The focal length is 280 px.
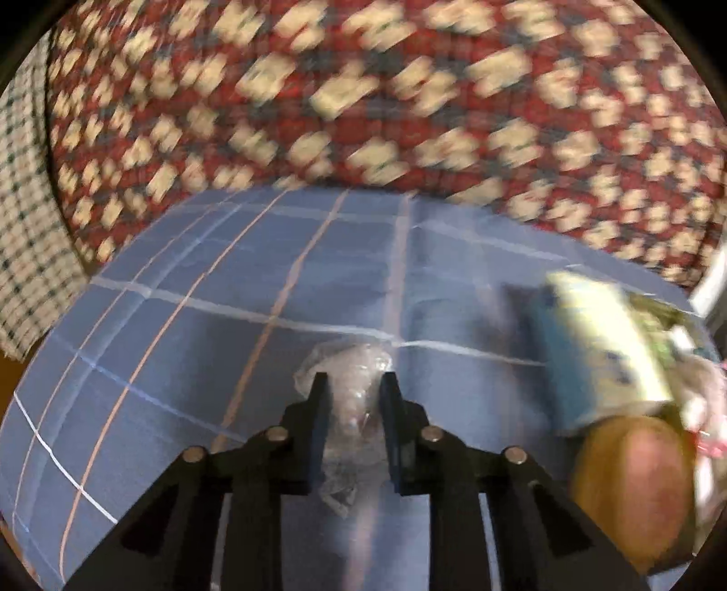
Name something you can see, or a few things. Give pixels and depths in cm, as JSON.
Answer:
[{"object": "blue checked tablecloth", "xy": [182, 364], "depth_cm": 16.8}]

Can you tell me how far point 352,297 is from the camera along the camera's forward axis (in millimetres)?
223

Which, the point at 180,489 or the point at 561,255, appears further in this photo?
the point at 561,255

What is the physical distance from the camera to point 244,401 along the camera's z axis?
0.509 feet

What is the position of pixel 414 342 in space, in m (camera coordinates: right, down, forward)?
(0.042, 0.022, 0.196)

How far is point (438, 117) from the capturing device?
0.916 feet

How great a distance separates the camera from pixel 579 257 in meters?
0.320

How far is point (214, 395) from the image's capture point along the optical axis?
0.510ft

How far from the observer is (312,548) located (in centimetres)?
9.9

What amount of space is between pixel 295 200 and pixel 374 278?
20.2 cm

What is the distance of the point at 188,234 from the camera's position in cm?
29.6

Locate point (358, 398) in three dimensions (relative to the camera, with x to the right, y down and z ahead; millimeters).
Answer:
(1, 37, 114)

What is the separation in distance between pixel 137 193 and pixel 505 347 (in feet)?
2.244

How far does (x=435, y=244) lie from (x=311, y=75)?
0.882ft

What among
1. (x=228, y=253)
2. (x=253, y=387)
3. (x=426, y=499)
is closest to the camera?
(x=426, y=499)

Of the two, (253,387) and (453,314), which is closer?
(253,387)

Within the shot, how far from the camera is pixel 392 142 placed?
318 mm

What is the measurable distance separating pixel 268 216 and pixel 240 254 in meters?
0.089
